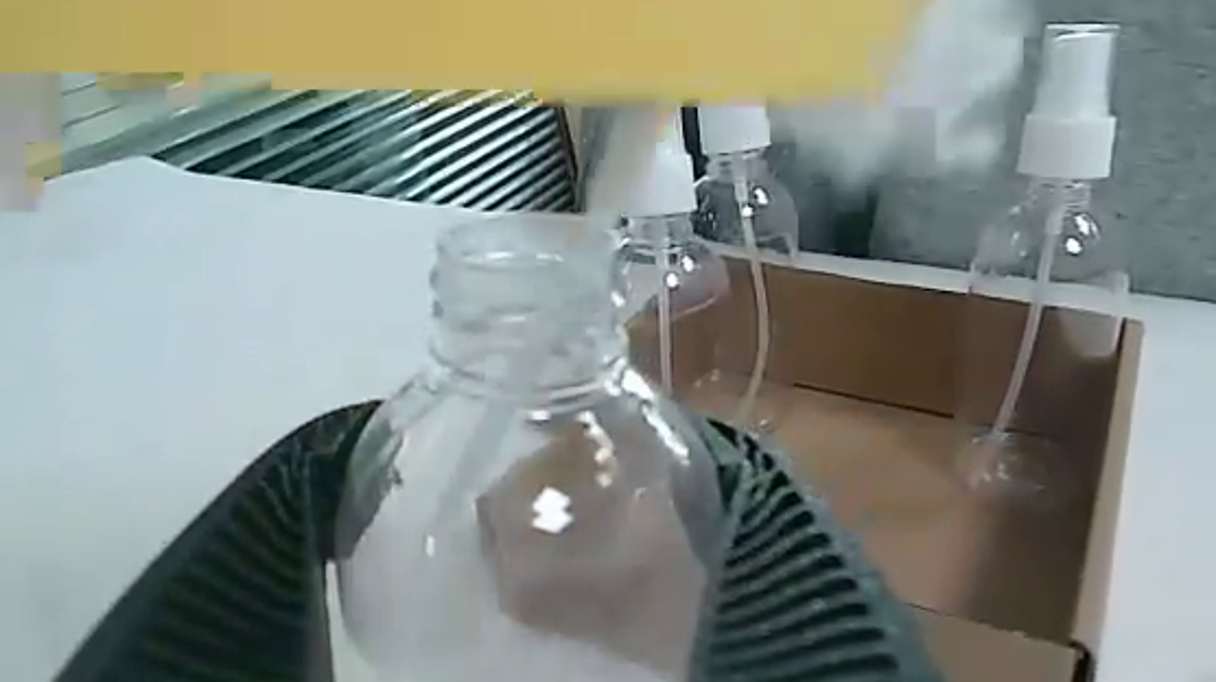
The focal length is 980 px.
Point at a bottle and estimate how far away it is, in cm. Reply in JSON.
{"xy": [1048, 254], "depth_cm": 31.3}
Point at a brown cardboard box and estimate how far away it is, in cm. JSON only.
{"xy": [1004, 578], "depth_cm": 31.2}
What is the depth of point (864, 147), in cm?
51.6
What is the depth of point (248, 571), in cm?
9.5
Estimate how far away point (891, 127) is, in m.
0.507
